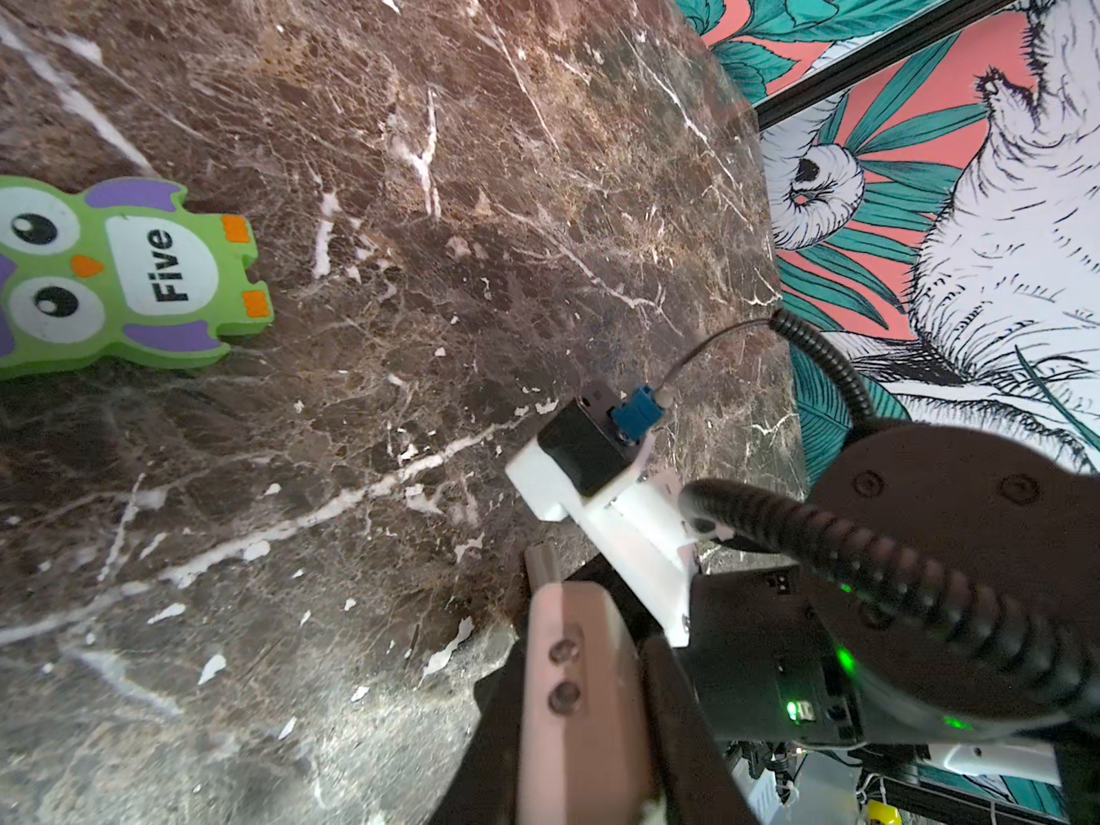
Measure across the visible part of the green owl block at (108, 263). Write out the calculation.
True size ≈ 4.9 cm
Endpoints: (108, 181), (108, 354)
Size in pixels = 354 - 181 = 173 px
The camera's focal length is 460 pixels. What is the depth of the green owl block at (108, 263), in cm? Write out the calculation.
Depth = focal length * true size / size in pixels = 460 * 4.9 / 173 = 13.0 cm
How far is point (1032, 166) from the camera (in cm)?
60.9
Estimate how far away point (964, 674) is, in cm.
9.0
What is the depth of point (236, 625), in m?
0.163
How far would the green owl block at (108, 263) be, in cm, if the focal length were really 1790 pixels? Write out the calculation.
Depth = focal length * true size / size in pixels = 1790 * 4.9 / 173 = 50.7 cm
